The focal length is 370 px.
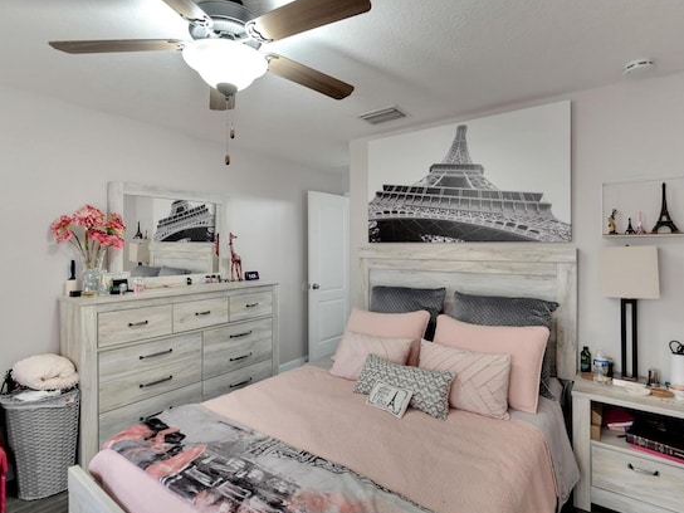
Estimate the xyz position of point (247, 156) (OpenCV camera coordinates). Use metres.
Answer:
(-0.97, -1.03, 3.86)

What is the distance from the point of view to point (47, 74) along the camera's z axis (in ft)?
7.40

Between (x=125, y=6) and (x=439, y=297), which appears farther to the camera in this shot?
(x=439, y=297)

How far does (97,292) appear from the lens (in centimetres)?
268

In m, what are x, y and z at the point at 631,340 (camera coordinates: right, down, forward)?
(1.77, 0.51, 2.15)

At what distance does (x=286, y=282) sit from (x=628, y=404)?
3.27 meters

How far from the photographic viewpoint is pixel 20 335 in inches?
97.8

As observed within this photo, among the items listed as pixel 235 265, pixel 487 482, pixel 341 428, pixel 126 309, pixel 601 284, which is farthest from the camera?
pixel 235 265

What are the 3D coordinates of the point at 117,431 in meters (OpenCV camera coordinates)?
(-1.48, 1.16, 2.52)

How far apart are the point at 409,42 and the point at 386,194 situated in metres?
1.47

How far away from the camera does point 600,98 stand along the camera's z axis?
2.29m

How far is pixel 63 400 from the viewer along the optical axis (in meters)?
2.33

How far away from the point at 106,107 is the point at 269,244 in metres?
1.88

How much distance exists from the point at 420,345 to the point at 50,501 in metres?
2.43

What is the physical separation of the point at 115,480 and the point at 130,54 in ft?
6.63

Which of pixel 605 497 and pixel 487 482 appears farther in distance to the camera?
pixel 605 497

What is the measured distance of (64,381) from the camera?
2.39m

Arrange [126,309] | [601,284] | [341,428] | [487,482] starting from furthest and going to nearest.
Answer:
1. [126,309]
2. [601,284]
3. [341,428]
4. [487,482]

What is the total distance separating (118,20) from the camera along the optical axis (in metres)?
1.67

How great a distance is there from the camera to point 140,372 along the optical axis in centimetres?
262

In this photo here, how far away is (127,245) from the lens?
2958 millimetres

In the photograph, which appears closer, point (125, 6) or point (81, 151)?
point (125, 6)

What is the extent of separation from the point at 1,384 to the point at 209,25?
2.56 m
